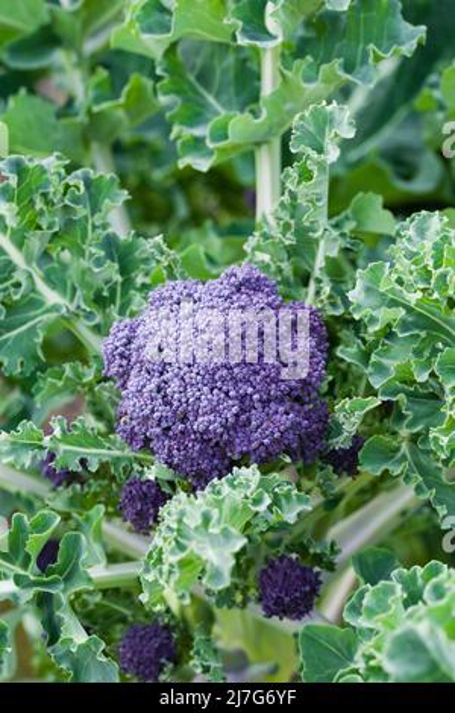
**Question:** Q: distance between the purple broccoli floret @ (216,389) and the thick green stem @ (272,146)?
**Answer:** They're about 16 centimetres apart.

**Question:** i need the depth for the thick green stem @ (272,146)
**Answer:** That's 86 centimetres.

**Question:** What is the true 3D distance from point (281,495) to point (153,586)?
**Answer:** About 6 centimetres apart.

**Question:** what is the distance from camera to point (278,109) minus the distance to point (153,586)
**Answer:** Roughly 12 centimetres.

